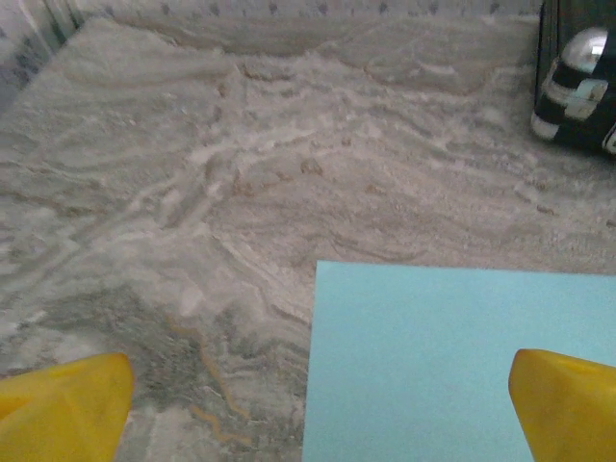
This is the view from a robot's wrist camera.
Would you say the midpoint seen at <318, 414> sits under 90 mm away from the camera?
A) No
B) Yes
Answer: A)
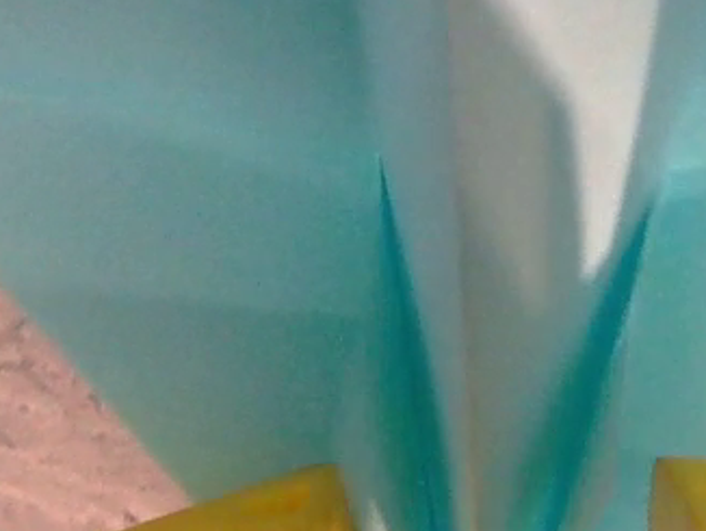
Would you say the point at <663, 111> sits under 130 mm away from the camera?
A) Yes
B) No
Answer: A)
